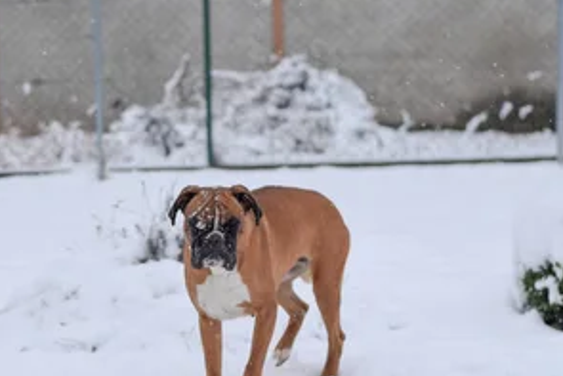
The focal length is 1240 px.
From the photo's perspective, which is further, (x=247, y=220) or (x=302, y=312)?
(x=302, y=312)

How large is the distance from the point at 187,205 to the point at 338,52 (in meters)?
9.02

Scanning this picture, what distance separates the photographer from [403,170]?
1185 cm

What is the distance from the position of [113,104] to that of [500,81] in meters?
4.36

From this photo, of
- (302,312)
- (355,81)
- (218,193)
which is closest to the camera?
(218,193)

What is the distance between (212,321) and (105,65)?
8.95 metres

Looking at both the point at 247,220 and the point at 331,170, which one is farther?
the point at 331,170

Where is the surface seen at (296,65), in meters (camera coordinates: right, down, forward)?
(0.16, -1.34, 13.73)

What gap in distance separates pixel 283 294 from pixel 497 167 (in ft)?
19.4

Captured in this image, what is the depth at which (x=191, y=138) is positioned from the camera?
13.0 metres

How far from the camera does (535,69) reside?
46.6 feet

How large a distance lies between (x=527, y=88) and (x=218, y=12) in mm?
3578

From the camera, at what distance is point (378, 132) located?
13.7m

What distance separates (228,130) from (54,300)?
19.7 ft

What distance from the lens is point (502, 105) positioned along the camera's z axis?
14.1 metres

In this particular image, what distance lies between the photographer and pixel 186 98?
1382cm

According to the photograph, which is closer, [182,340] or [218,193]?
[218,193]

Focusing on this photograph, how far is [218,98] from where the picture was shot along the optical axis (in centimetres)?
1368

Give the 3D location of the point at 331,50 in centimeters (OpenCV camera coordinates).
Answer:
(55, -153, 1398)

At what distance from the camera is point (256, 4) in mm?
14063

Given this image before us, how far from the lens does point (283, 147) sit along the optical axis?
13.1m

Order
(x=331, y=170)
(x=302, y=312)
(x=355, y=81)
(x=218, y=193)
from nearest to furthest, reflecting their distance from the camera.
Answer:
(x=218, y=193)
(x=302, y=312)
(x=331, y=170)
(x=355, y=81)

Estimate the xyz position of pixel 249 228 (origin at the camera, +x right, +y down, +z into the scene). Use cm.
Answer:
(-14, 17, 523)
